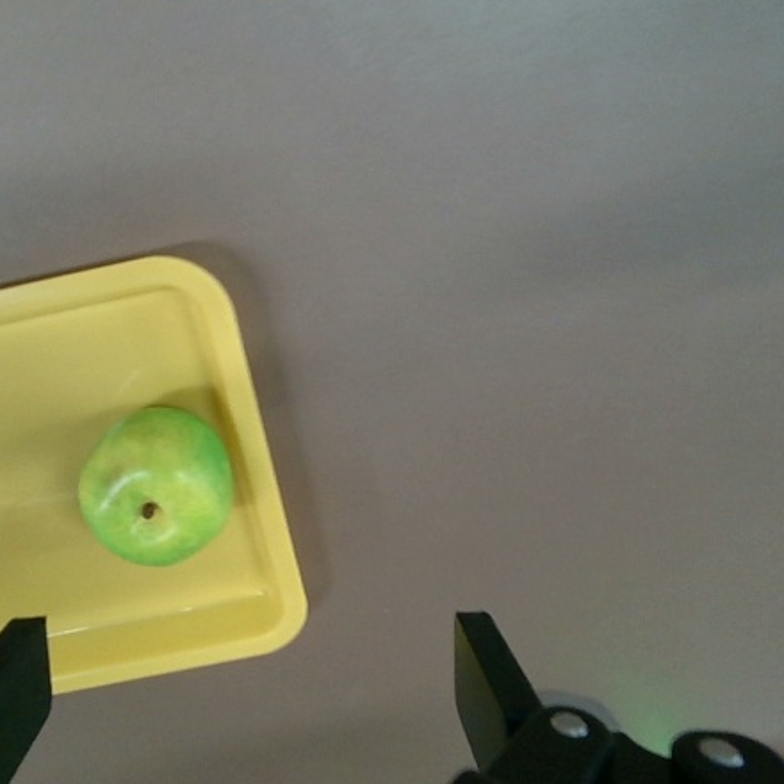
Where's the apple at <157, 485> relative to the claw, left or right? Answer: left
How far does the hand need to go straight ahead to be even with the apple at <157, 485>, in millimetres? Just the number. Answer: 177
